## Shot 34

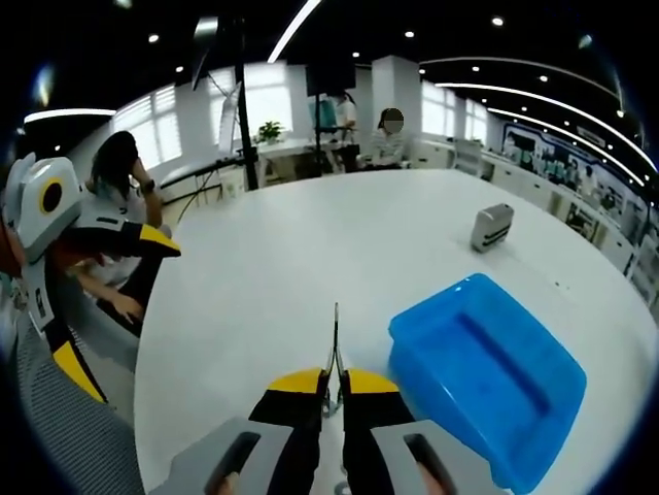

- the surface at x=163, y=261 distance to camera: 311 millimeters.
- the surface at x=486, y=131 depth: 4180 millimeters.
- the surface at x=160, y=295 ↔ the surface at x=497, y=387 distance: 414 millimeters.
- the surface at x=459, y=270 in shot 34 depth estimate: 263 millimeters.
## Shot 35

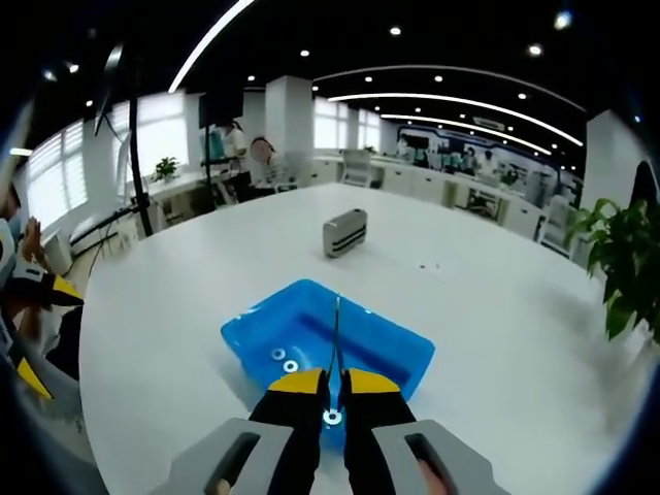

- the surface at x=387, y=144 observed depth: 5705 millimeters.
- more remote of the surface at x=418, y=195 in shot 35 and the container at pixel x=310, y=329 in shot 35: The surface at x=418, y=195 in shot 35.
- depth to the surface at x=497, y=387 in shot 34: 127 millimeters.
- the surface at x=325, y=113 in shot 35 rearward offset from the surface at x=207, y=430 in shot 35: 4532 millimeters.
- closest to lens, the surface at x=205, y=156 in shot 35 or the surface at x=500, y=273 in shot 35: The surface at x=500, y=273 in shot 35.
